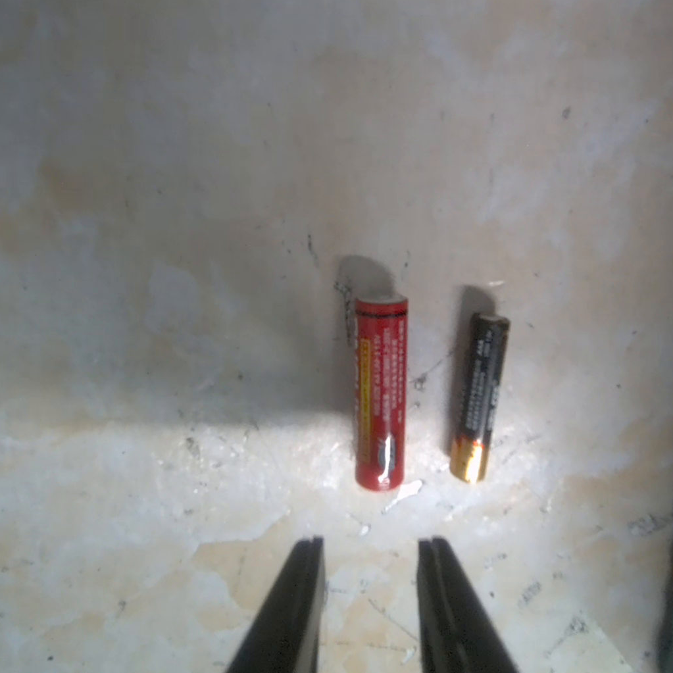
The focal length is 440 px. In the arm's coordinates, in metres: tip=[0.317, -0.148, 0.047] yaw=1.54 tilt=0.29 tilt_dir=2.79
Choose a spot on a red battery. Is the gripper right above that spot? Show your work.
Red battery: pixel (381, 393)
Spot straight below the gripper: (375, 501)
Gap right in the picture ≈ 0.001 m
Gap up in the picture ≈ 0.028 m
Picture right, in the arm's axes = (cos(yaw), sin(yaw)) = (cos(1.54), sin(1.54)) = (0.031, 1.000)
Picture up, in the arm's axes = (-sin(yaw), cos(yaw)) = (-1.000, 0.031)
Move = gap right · picture right + gap up · picture up = 0.001 · (0.031, 1.000) + 0.028 · (-1.000, 0.031) = (-0.028, 0.002) m
Goal = tip + move = (0.317, -0.148) + (-0.028, 0.002) = (0.289, -0.146) m
Distance to move = √((-0.028)² + 0.002²) = 0.028 m
Lined up (within 0.02 m)? 0.028 ≥ 0.02, so no
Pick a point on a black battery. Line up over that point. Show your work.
Black battery: pixel (479, 397)
Spot straight below the gripper: (375, 501)
Gap right in the picture ≈ 0.027 m
Gap up in the picture ≈ 0.025 m
Picture right, in the arm's axes = (cos(yaw), sin(yaw)) = (cos(1.54), sin(1.54)) = (0.031, 1.000)
Picture up, in the arm's axes = (-sin(yaw), cos(yaw)) = (-1.000, 0.031)
Move = gap right · picture right + gap up · picture up = 0.027 · (0.031, 1.000) + 0.025 · (-1.000, 0.031) = (-0.024, 0.028) m
Goal = tip + move = (0.317, -0.148) + (-0.024, 0.028) = (0.293, -0.120) m
Distance to move = √((-0.024)² + 0.028²) = 0.037 m
Lined up before moving (within 0.02 m)? 0.037 ≥ 0.02, so no
